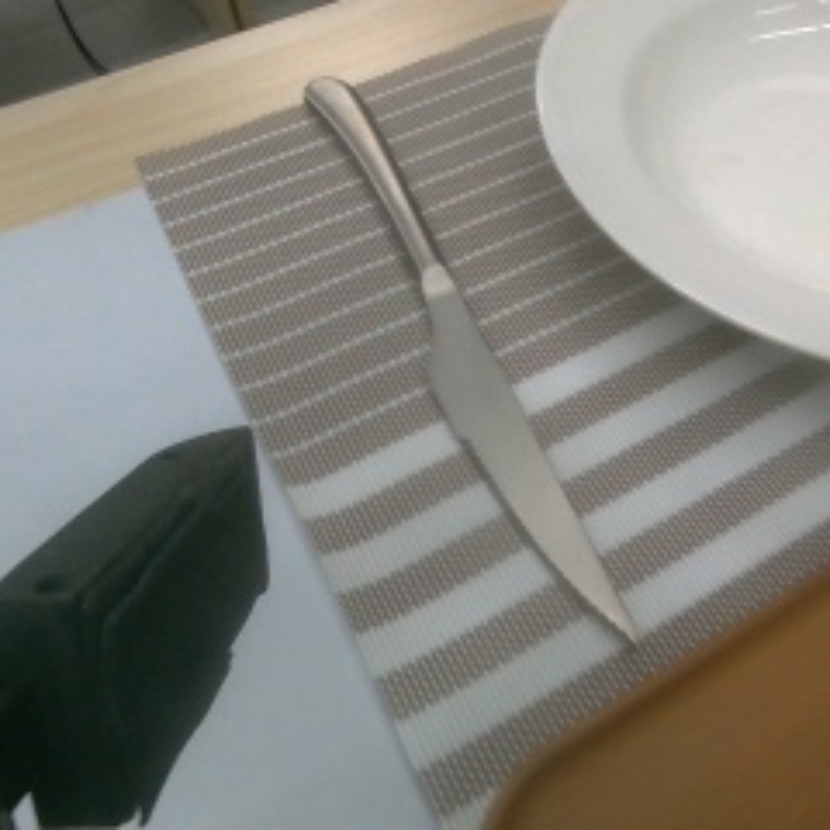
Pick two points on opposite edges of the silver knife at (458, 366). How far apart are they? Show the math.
Real span ~ 2.0 cm
Edge pixels: (430, 381), (488, 351)
Span in the image = sqrt((488 - 430)**2 + (381 - 351)**2) = 65 px
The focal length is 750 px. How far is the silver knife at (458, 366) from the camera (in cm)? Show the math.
Depth = focal length * real span / span in the image = 750 * 2.0 / 65 = 23.1 cm
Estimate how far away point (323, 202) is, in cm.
25.8
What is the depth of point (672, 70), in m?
0.266
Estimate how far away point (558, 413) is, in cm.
21.7
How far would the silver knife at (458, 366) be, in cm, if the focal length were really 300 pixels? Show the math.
Depth = focal length * real span / span in the image = 300 * 2.0 / 65 = 9.2 cm
